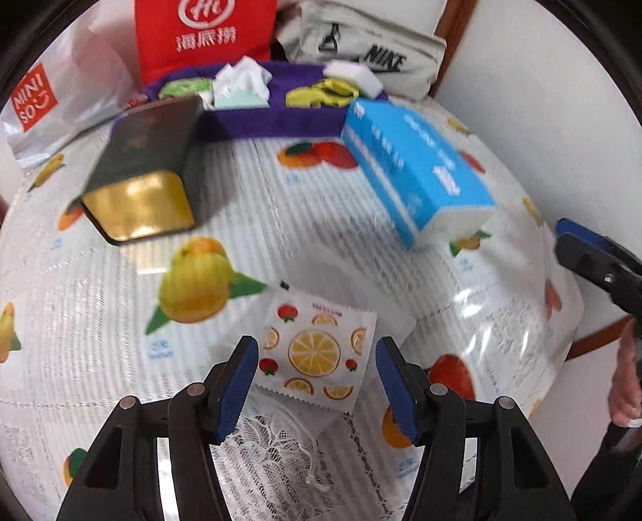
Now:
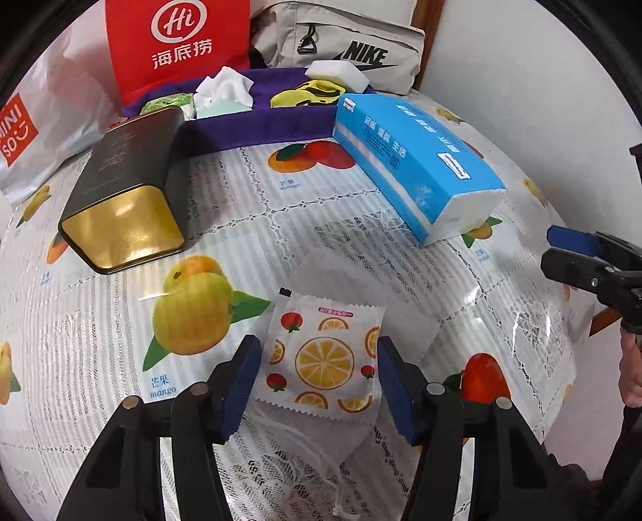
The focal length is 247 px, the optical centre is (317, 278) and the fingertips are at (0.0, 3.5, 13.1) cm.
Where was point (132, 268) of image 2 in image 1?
[143, 242]
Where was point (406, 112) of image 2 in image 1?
[411, 124]
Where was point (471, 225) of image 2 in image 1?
[459, 236]
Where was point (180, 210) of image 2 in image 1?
[194, 195]
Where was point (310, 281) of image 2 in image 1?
[304, 272]
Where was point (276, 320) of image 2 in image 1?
[273, 309]
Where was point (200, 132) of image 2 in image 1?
[217, 122]
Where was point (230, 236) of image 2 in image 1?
[236, 223]
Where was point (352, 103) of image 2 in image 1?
[362, 111]
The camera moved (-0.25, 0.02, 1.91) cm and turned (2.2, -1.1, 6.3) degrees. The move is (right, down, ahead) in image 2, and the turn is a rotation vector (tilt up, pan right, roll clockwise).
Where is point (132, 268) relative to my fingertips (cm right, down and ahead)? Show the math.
Match in image 1: (143, 242)
Lens distortion: too large to triangulate
Depth ≈ 13.7 cm
Right of the camera ≈ -12.9 cm
Down from the camera ≈ -0.7 cm
From the fingertips = (right, down, depth) − fingertips = (-12.9, -0.7, 13.7) − (0.0, 3.5, 13.1) = (-12.9, -4.2, 0.6) cm
Between the fingers? no
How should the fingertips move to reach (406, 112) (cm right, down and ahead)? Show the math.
Match in image 1: (411, 124)
Lens distortion: too large to triangulate
Depth ≈ 17.3 cm
Right of the camera ≈ 8.0 cm
Down from the camera ≈ -14.9 cm
From the fingertips = (right, down, depth) − fingertips = (8.0, -14.9, 17.3) − (0.0, 3.5, 13.1) = (8.0, -18.4, 4.2) cm
Between the fingers? no
